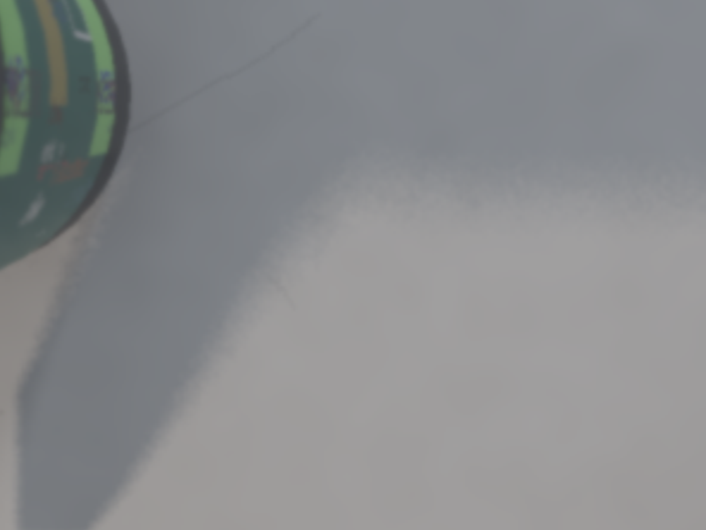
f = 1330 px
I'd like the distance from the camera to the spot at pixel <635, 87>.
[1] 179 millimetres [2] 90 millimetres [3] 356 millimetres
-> 1
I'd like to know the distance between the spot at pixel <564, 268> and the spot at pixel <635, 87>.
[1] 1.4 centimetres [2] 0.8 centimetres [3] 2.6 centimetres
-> 3
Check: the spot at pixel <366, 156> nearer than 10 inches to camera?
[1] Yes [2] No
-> 1
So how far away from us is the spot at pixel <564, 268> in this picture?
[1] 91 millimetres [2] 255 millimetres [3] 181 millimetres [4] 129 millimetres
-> 3
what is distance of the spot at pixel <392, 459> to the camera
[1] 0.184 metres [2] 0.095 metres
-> 1
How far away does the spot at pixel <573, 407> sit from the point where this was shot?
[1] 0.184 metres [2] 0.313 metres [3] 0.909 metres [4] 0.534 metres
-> 1
